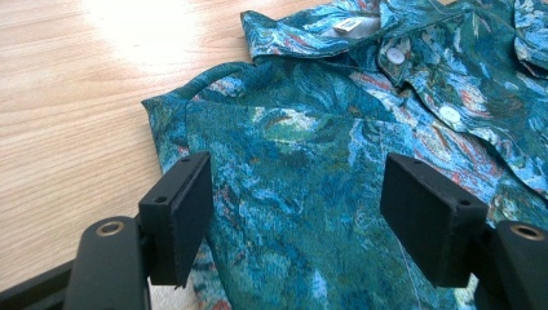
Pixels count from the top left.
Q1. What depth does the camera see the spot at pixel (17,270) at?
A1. 11 centimetres

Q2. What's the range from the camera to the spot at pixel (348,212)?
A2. 13 centimetres

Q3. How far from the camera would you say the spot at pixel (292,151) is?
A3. 13 centimetres

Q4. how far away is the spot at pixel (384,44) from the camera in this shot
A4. 18 centimetres

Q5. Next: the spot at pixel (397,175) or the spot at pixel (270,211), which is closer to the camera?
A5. The spot at pixel (397,175)

